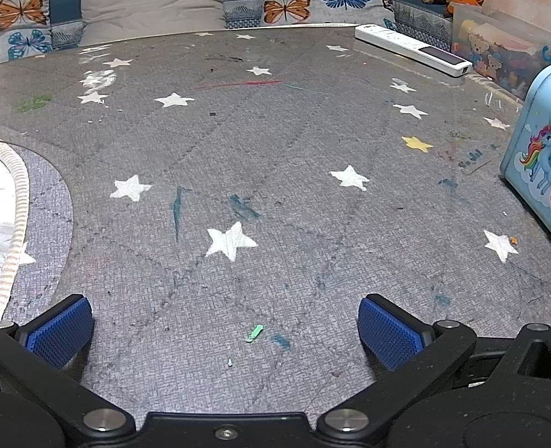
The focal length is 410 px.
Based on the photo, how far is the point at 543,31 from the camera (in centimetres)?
123.6

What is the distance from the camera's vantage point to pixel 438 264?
7.30 inches

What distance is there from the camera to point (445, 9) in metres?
1.50

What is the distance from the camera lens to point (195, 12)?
1459 millimetres

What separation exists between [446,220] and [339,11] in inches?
66.32

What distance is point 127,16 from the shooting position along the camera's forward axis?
1385mm

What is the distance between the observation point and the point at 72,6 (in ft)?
4.42

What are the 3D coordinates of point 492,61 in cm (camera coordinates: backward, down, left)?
(-124.6, -56.6, -78.9)

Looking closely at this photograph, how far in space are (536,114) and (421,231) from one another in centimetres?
12.3

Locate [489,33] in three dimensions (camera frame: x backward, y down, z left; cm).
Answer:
(-124.1, -67.4, -79.4)

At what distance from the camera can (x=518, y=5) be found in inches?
51.84

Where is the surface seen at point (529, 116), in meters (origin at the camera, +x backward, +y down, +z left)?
(-0.231, -0.069, -0.171)

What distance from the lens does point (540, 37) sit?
1151 mm

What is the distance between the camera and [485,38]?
1251mm
